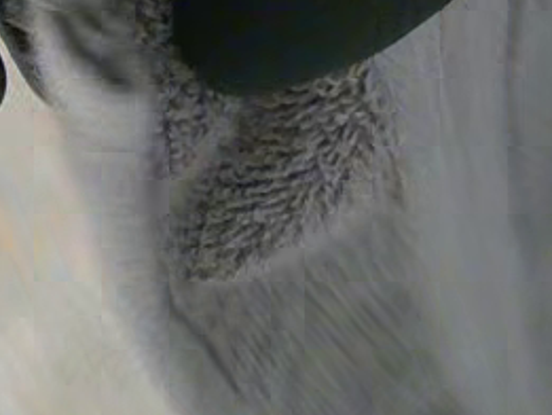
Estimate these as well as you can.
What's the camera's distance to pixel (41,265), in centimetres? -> 57.8 cm
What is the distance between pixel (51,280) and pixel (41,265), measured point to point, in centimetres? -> 1.3 cm
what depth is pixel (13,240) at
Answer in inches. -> 22.8 in
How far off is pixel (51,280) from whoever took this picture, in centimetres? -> 57.7 cm
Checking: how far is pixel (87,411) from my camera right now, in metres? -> 0.570 m
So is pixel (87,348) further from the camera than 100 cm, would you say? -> no
